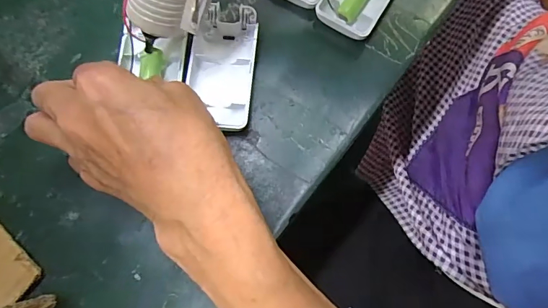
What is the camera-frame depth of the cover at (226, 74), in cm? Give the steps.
Opposite edges: (243, 4), (229, 131)
True size parallel to the image plane ≈ 9.3 cm
Size in the image = √((243 - 229)² + (131 - 4)²) = 128 px
Focal length ≈ 410 px
Distance from the camera = focal length × true size / size in the image = 410 × 9.3 / 128 = 29.8 cm
